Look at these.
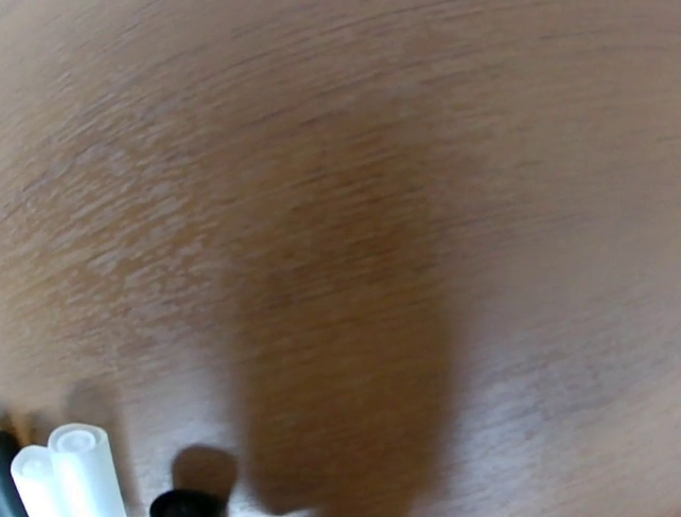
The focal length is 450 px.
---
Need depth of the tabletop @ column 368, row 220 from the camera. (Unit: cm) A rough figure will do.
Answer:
About 8 cm from the camera.
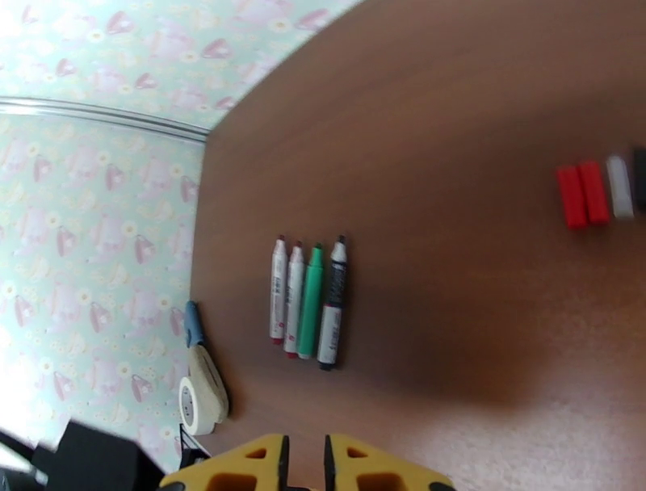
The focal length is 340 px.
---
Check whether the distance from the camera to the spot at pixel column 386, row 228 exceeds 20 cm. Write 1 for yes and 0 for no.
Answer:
1
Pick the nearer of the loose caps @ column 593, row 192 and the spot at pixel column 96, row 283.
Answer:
Closer: the loose caps @ column 593, row 192
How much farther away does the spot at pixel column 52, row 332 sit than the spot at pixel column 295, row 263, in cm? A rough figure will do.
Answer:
Something like 17 cm.
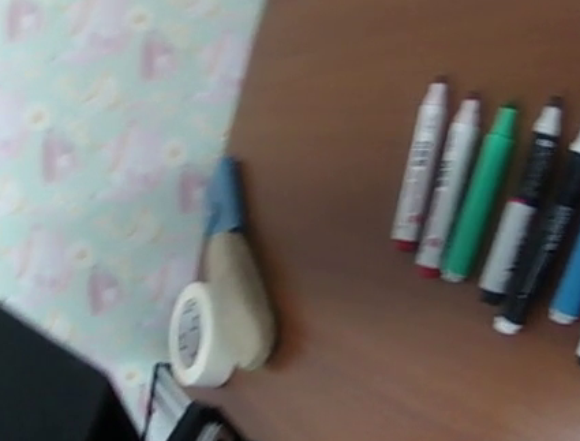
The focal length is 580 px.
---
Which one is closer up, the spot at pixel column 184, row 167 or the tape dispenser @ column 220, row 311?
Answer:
The tape dispenser @ column 220, row 311 is in front.
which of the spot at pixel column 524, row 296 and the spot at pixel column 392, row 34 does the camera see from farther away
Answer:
The spot at pixel column 392, row 34.
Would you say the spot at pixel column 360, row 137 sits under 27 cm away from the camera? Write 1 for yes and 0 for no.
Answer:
0
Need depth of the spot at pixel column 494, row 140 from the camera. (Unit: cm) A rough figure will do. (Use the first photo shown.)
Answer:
It's 8 cm away.
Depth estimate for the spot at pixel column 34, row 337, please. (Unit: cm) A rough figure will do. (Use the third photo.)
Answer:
Depth: 9 cm.
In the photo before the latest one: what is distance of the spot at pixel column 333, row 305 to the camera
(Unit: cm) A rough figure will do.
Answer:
Close to 32 cm.
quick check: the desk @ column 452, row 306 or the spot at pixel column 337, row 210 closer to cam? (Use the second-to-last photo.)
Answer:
The closer one is the desk @ column 452, row 306.
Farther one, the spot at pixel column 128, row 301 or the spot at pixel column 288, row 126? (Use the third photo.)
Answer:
The spot at pixel column 128, row 301 is the more distant one.
